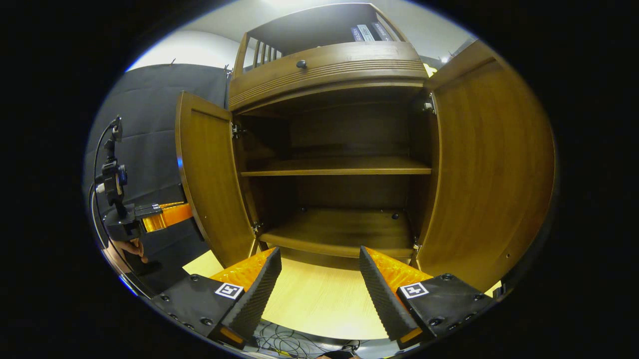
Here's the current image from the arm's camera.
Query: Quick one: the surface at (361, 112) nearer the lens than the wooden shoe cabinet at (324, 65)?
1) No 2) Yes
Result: 1
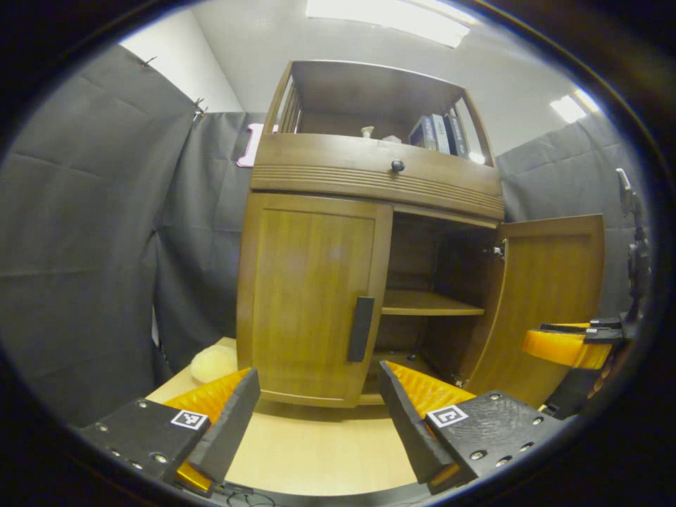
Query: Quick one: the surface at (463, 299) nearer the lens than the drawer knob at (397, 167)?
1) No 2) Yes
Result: 1
